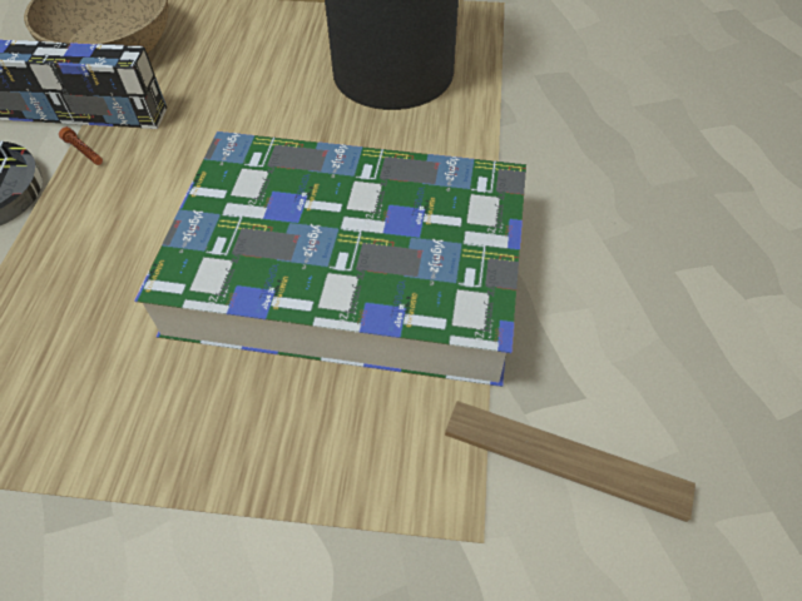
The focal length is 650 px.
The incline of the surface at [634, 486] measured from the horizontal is 0°.
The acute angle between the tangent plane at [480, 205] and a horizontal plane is 0°.
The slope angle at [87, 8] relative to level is 53°.
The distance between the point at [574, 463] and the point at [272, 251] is 171 mm.
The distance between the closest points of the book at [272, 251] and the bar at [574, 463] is 13 mm.
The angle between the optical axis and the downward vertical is 35°.
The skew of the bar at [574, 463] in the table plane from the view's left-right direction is 21°.
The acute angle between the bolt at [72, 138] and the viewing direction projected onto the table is 47°.
